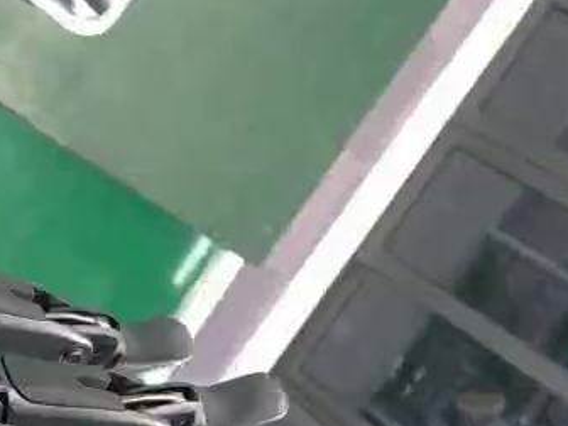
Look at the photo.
measured depth of the spot at [519, 185]:
2.65 metres
depth to the spot at [426, 367]:
2.59 metres
distance from camera to the spot at [536, 136]:
2.68 metres
